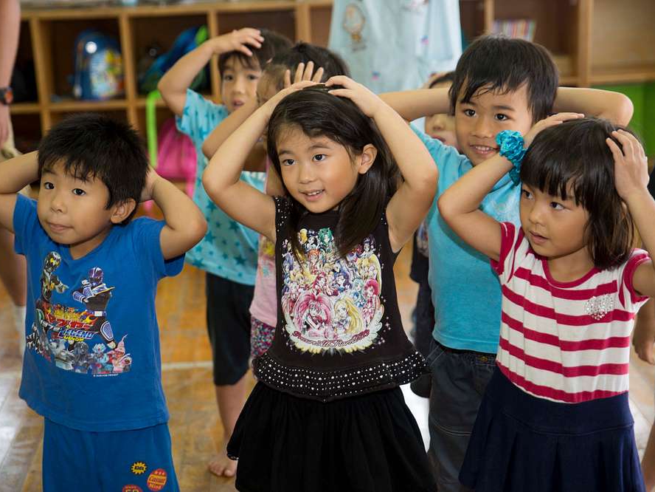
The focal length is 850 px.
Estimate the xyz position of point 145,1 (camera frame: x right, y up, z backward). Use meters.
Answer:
(-1.08, 1.44, -5.02)

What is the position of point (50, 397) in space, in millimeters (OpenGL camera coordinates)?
(-581, -318, -1785)

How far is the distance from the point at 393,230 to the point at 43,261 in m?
0.74

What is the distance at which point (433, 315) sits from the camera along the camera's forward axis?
92.3 inches

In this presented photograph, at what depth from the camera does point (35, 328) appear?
181 centimetres

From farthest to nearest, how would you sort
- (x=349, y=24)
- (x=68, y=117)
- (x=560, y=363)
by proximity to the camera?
(x=349, y=24), (x=68, y=117), (x=560, y=363)

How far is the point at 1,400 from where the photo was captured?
9.51ft

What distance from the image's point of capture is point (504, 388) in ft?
5.40

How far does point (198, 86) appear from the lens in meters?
5.12

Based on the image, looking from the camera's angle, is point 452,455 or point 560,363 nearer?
point 560,363

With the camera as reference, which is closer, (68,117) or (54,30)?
(68,117)

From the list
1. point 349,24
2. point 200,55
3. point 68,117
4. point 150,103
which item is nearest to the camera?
point 68,117

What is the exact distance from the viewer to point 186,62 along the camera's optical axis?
2.40 m

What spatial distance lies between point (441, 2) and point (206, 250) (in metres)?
1.70

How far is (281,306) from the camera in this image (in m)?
1.69

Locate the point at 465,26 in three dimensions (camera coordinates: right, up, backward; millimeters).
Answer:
(864, 1366, -5290)

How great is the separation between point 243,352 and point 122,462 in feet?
2.26

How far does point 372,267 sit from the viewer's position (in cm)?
164

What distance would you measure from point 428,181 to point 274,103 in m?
0.35

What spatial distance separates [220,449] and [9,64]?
1539 mm

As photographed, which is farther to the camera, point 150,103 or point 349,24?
point 150,103

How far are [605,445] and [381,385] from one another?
42 centimetres

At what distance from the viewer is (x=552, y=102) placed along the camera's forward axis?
6.16 ft
